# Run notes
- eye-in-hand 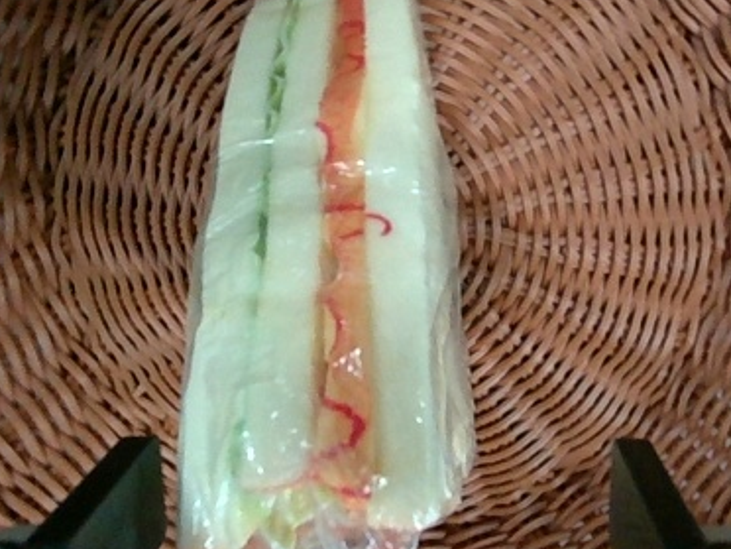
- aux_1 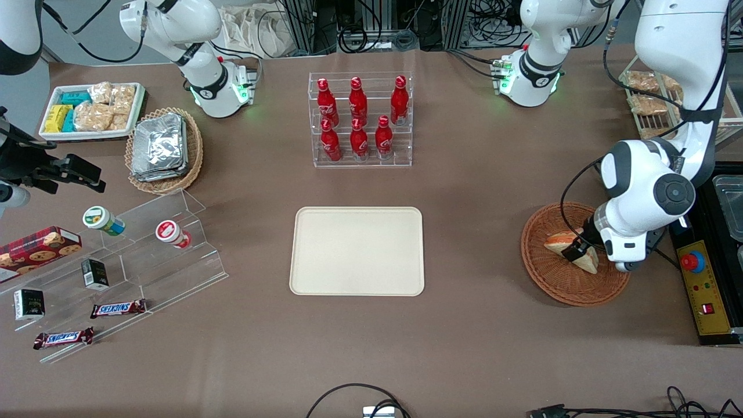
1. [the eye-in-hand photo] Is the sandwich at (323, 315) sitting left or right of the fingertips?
left
